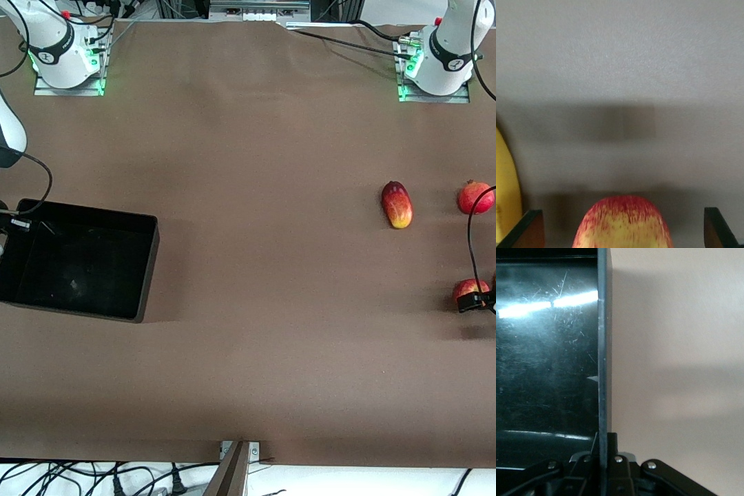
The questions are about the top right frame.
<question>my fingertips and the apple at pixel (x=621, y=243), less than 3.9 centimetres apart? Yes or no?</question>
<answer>Yes</answer>
